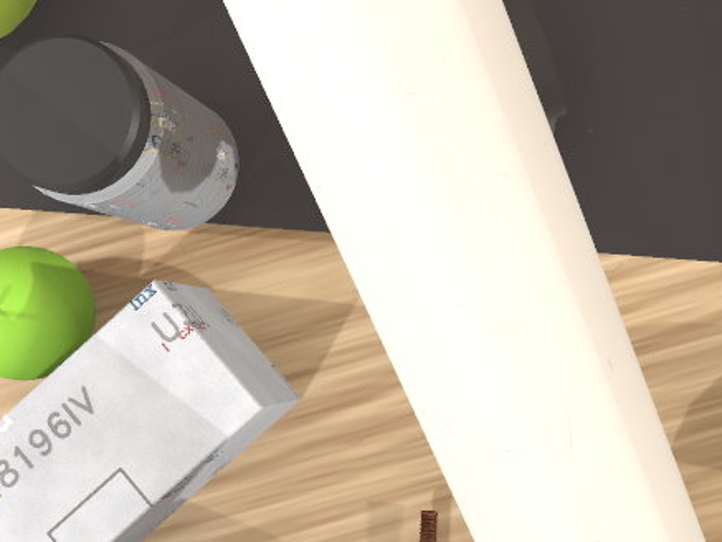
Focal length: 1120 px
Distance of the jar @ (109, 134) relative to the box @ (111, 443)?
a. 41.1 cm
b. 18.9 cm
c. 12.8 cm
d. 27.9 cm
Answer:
c. 12.8 cm
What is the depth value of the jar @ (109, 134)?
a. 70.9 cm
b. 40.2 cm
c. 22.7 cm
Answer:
b. 40.2 cm
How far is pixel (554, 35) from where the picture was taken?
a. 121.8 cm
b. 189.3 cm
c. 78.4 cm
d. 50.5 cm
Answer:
d. 50.5 cm
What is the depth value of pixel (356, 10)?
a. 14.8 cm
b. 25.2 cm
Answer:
b. 25.2 cm
